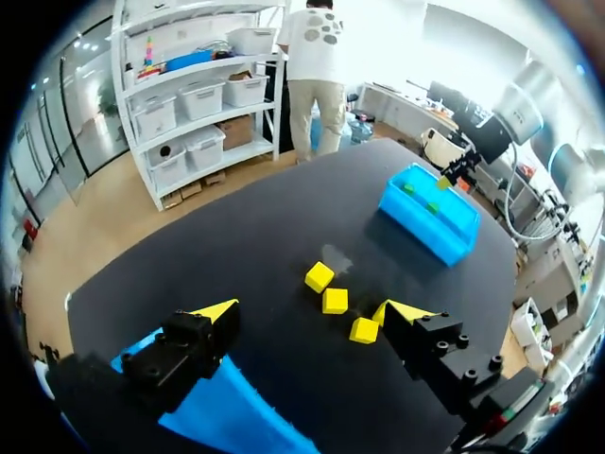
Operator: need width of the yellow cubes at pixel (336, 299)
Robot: That'd be about 34 mm.
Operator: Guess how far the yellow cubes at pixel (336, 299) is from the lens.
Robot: Maybe 261 mm.
